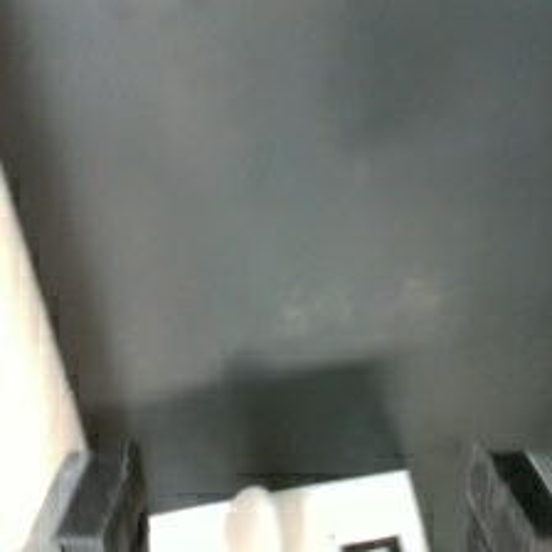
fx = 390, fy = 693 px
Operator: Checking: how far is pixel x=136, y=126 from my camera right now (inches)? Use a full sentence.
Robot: From where the picture was taken, pixel x=136, y=126 is about 4.0in away.
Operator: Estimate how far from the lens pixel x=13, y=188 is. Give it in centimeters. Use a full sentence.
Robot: From where the picture was taken, pixel x=13, y=188 is about 10.6cm away.
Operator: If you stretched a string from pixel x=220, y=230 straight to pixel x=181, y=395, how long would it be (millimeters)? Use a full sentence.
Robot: Pixel x=181, y=395 lies at a distance from pixel x=220, y=230 of about 38mm.
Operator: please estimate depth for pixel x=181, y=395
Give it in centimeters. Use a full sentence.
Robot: The z-distance from the camera to pixel x=181, y=395 is 13.0cm.
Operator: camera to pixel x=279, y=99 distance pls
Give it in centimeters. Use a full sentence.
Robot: From the lens, pixel x=279, y=99 is about 10.2cm away.
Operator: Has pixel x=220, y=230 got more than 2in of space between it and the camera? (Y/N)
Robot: Y.
